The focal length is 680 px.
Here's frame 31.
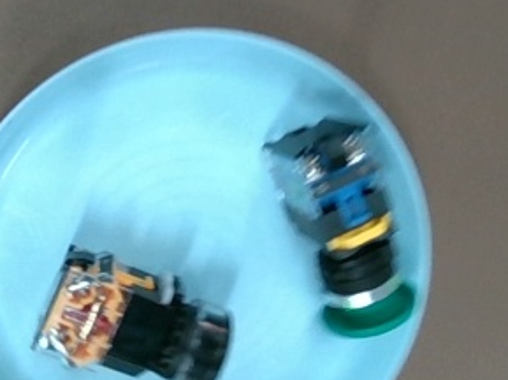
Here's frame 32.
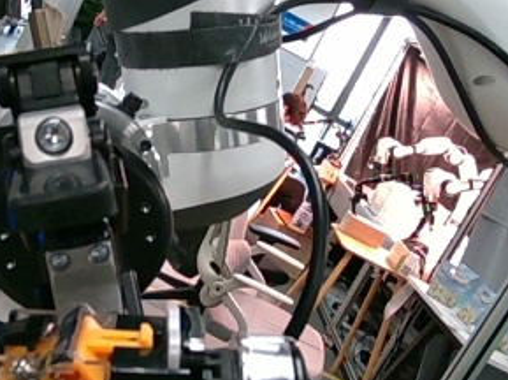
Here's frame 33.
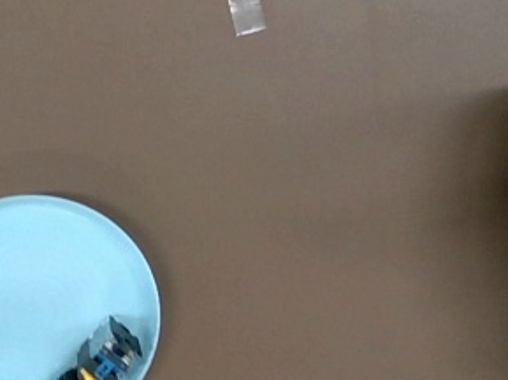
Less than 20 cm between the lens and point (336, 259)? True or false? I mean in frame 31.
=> false
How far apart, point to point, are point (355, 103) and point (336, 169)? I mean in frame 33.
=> I get 5.3 cm.
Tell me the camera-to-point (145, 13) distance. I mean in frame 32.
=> Maybe 36.6 cm.
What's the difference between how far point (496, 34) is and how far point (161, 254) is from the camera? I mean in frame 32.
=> It's 13.9 cm farther away.
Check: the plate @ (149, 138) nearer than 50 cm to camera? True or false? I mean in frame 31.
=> true
